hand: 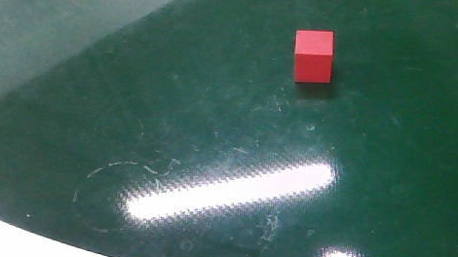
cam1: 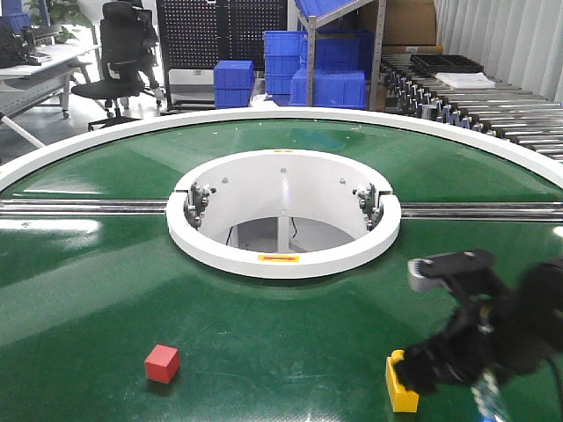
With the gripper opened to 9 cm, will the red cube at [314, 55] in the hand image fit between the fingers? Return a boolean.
True

